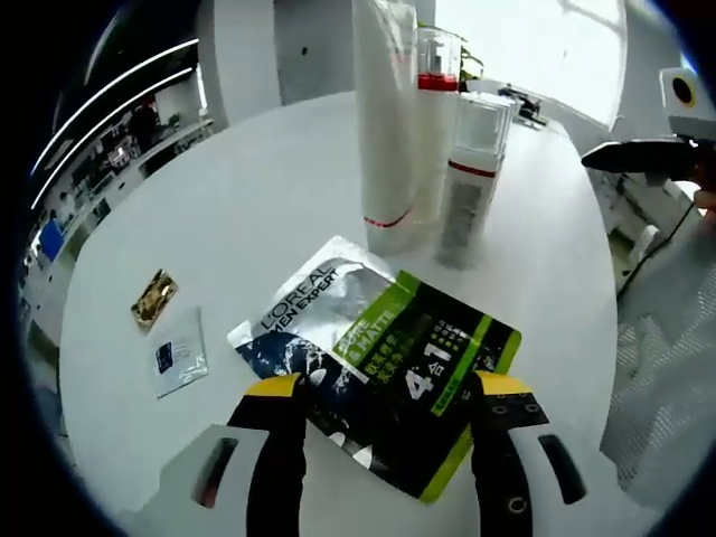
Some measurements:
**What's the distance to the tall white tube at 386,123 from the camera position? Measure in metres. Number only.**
0.103

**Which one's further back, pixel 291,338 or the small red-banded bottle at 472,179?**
pixel 291,338

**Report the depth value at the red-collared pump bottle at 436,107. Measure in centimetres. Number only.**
12.5

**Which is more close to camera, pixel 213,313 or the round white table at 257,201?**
pixel 213,313

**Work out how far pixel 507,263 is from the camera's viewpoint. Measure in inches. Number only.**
7.0

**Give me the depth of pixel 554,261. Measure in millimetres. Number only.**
179

